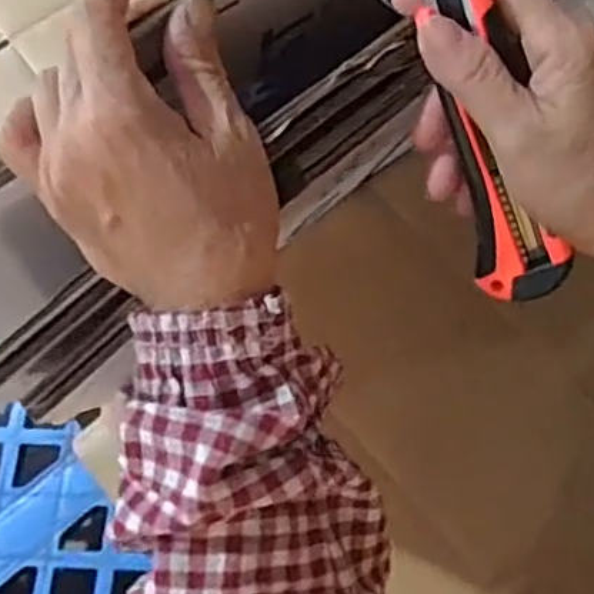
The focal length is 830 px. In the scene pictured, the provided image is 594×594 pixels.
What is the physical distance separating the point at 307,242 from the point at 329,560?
1.353ft

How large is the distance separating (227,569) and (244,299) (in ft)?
0.31

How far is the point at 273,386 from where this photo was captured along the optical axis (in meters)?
0.30

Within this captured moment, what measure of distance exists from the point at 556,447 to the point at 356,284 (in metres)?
0.21

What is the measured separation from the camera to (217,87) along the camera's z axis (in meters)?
0.30

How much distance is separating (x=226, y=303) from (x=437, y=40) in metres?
0.12

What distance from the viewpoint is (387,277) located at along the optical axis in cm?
70.6

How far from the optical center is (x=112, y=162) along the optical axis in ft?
0.93

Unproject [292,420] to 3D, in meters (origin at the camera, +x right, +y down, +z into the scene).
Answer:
(-0.001, 0.043, 0.297)

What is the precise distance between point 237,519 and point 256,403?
42 mm

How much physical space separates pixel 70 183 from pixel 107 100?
1.37 inches

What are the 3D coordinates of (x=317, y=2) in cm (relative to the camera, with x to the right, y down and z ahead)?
(1.0, -13.5, 38.0)

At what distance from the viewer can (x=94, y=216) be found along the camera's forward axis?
303mm

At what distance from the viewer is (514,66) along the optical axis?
0.29 metres

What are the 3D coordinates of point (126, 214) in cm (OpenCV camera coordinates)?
(-5.6, -2.8, 29.3)

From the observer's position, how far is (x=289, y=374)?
31.1 cm

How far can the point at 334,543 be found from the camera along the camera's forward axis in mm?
327

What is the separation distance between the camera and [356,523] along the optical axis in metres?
0.34
